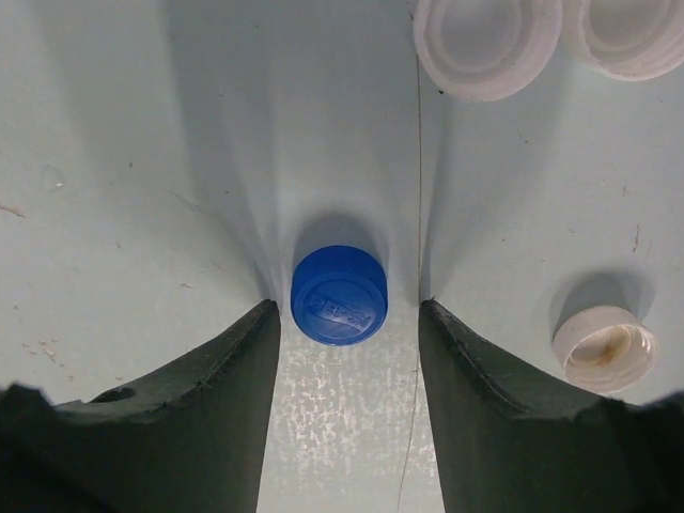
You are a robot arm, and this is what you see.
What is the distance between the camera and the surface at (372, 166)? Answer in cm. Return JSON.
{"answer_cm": 12.8}
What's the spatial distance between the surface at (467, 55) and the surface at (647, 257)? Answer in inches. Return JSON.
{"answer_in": 3.5}
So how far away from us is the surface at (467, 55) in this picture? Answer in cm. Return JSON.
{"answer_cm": 10.9}
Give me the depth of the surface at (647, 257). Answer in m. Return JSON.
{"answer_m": 0.142}
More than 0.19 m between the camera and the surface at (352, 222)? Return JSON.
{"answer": false}
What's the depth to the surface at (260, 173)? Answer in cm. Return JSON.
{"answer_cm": 12.9}
